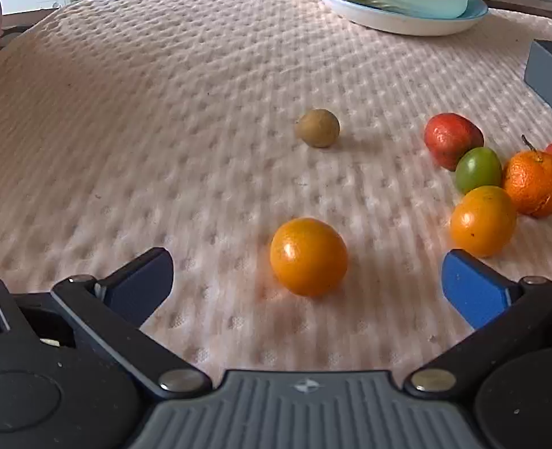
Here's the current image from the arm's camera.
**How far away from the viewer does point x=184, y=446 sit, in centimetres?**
5.1 cm.

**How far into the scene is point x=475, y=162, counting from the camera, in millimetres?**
210 mm.

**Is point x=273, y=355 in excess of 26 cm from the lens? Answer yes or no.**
No.

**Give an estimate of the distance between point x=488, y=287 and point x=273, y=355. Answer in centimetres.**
8.6 cm.

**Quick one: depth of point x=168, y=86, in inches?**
12.0 in.

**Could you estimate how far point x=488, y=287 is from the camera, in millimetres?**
105 mm.

